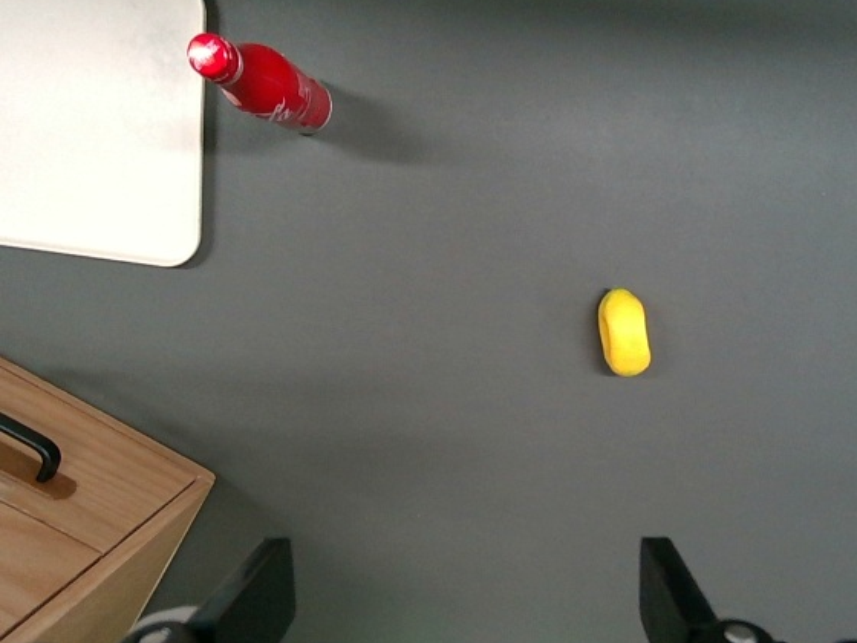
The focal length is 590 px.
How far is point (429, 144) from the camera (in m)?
0.55
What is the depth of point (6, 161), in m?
0.55
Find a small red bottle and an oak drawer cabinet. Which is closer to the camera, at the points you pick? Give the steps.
Small red bottle: at (260, 83), depth: about 41.1 cm
Oak drawer cabinet: at (77, 545), depth: about 45.3 cm
Comparison: 41.1 < 45.3
Closer: small red bottle
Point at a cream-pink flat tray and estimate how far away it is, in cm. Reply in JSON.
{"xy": [92, 132], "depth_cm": 54.9}
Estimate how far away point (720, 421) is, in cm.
61.8
